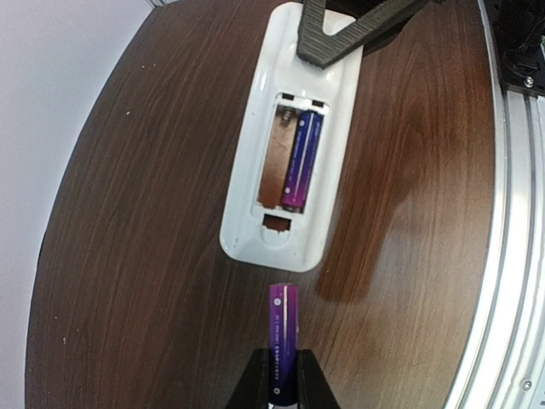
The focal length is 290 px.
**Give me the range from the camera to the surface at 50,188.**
About 47.8 cm.

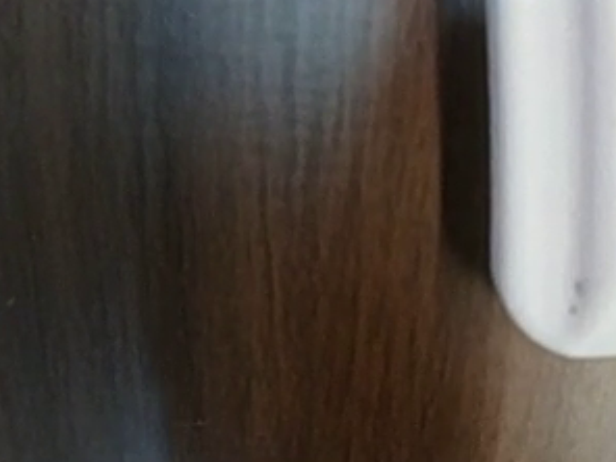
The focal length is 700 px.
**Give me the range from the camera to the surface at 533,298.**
About 7.7 cm.

